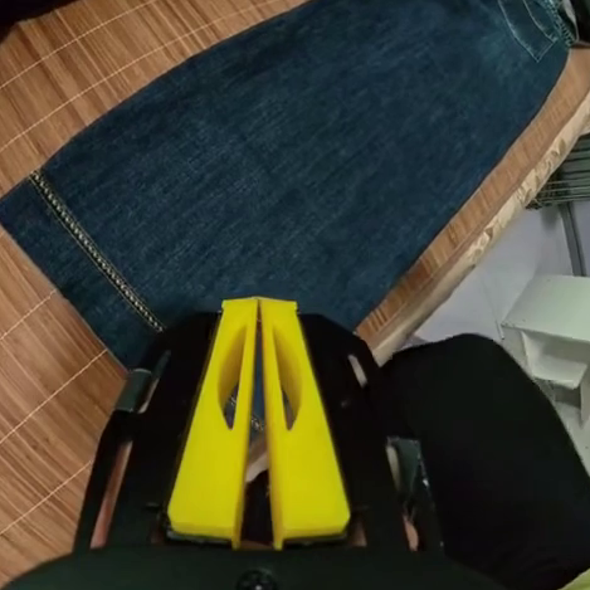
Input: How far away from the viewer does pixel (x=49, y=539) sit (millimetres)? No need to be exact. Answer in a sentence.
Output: The image puts pixel (x=49, y=539) at a depth of 272 mm.
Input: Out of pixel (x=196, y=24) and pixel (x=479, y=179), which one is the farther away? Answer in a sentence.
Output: From the camera's viewpoint, the farther of pixel (x=196, y=24) and pixel (x=479, y=179) is pixel (x=479, y=179).
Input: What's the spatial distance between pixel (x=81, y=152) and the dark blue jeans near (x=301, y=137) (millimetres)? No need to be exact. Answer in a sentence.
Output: The estimated distance from the dark blue jeans near (x=301, y=137) to pixel (x=81, y=152) is 229 mm.
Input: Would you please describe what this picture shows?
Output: A gripper with two yellow fingers is held over a dark blue denim garment laid out on a brown, wood-like slatted surface, with a white piece of furniture off to the right.
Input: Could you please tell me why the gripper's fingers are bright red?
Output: The gripper's fingers are actually yellow, not red.
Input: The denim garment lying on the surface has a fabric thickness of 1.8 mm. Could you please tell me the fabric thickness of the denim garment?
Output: 1.8 mm.
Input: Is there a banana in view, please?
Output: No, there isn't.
